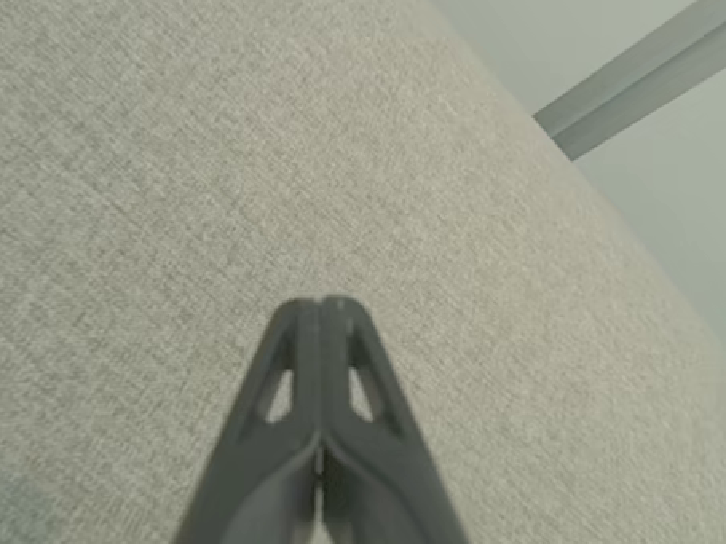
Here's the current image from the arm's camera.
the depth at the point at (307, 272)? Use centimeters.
~21.2 cm
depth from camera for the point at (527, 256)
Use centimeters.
~31.5 cm
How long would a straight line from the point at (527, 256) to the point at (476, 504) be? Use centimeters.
~12.6 cm
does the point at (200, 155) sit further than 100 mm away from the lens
yes
